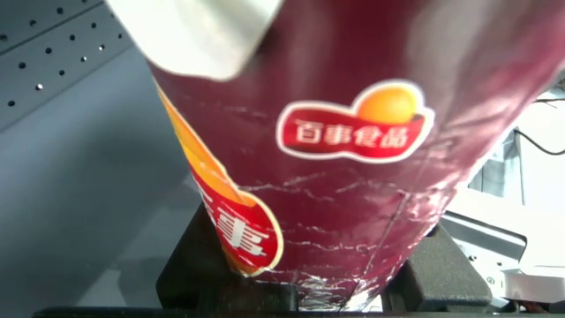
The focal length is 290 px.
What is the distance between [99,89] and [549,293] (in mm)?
566

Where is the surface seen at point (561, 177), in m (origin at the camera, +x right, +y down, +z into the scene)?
(0.450, 0.023, 0.458)

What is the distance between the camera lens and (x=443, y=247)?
77 millimetres

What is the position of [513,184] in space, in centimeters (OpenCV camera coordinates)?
(36.3, 3.4, 44.6)

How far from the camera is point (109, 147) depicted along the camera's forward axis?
25.2cm

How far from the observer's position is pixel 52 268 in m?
0.19

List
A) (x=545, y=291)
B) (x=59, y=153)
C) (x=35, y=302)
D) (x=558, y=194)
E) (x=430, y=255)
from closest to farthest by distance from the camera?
(x=430, y=255) < (x=35, y=302) < (x=59, y=153) < (x=545, y=291) < (x=558, y=194)

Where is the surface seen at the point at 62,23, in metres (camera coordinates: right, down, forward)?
(-0.192, -0.122, 0.250)

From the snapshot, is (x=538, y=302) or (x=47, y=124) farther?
(x=538, y=302)

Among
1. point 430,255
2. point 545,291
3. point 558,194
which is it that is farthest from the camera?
point 558,194

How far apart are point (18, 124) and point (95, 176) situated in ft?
0.30

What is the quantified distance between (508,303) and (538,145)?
0.29 meters

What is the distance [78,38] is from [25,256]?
19.6 centimetres

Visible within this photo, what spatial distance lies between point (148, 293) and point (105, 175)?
10.4cm

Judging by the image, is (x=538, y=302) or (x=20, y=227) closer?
(x=20, y=227)

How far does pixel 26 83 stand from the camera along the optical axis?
0.803 feet

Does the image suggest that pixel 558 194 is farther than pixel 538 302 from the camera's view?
Yes

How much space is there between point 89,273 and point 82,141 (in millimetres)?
118

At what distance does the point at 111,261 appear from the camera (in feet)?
0.66

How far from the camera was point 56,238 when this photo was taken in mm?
203

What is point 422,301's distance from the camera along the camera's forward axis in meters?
0.07

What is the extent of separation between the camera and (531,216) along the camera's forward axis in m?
0.41

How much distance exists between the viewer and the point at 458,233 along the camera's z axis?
1.304ft
